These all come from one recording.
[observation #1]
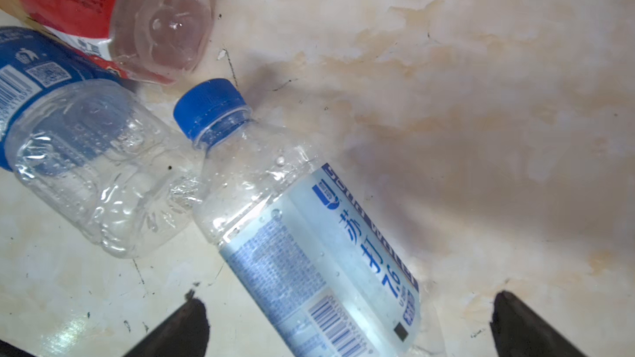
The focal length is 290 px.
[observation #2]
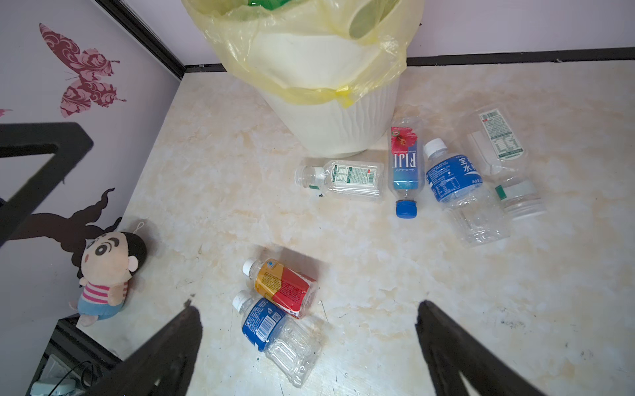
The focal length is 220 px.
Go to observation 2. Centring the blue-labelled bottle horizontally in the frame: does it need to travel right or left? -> left
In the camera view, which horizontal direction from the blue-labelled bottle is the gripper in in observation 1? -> right
